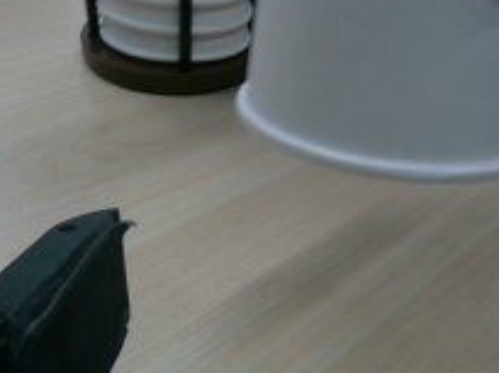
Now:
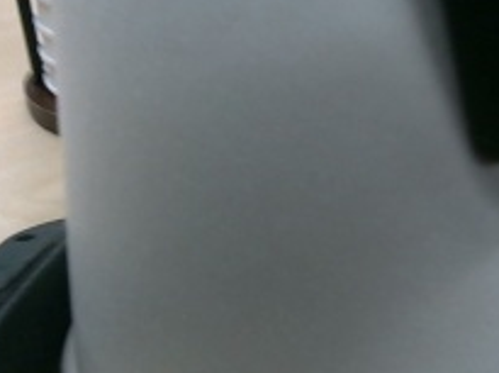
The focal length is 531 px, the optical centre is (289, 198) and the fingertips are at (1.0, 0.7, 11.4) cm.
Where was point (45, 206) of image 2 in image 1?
[112, 146]
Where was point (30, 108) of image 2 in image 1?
[86, 59]
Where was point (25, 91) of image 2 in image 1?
[82, 42]
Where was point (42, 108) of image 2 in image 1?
[98, 58]
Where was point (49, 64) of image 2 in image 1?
[108, 16]
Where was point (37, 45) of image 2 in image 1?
out of view
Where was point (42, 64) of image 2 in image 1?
[98, 17]
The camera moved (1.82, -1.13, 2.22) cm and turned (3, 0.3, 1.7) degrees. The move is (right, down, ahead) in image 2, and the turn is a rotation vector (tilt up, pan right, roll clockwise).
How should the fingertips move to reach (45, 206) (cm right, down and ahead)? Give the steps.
In image 1: (112, 146)
Lens distortion: small
Corrected for the turn = (112, 146) rotated by (-3, -0.3, -1.7) degrees = (108, 179)
Shift in x = 108 - 45 = 63 px
Pixels from centre = 108 - 289 = -181 px
Depth = (focal length · move right - pixels from centre · move ahead) / shift = (531 · 1.82 - (-181) · 2.22) / 63 = (966.42 - (-401.82)) / 63 = 1368.24 / 63 = 21.7 cm
Right of the camera = (x - centre x) · depth / focal length = (45 - 289) · 21.7 / 531 = -10.0 cm
Down from the camera = (y - centre y) · depth / focal length = (206 - 198) · 21.7 / 531 = 0.3 cm
From the fingertips = (right, down, depth) - fingertips = (-10.0, 0.3, 21.7) - (1.0, 0.7, 11.4) = (-11.0, -0.4, 10.3) cm
Between the fingers? no
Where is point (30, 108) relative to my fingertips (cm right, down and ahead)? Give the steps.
In image 1: (86, 59)
Lens distortion: small
Corrected for the turn = (86, 59) rotated by (-3, -0.3, -1.7) degrees = (82, 94)
Shift in x = 82 - 30 = 52 px
Pixels from centre = 82 - 289 = -207 px
Depth = (focal length · move right - pixels from centre · move ahead) / shift = (531 · 1.82 - (-207) · 2.22) / 52 = (966.42 - (-459.54)) / 52 = 1425.96 / 52 = 27.4 cm
Right of the camera = (x - centre x) · depth / focal length = (30 - 289) · 27.4 / 531 = -13.4 cm
Down from the camera = (y - centre y) · depth / focal length = (108 - 198) · 27.4 / 531 = -4.6 cm
From the fingertips = (right, down, depth) - fingertips = (-13.4, -4.6, 27.4) - (1.0, 0.7, 11.4) = (-14.4, -5.3, 16.0) cm
Between the fingers? no
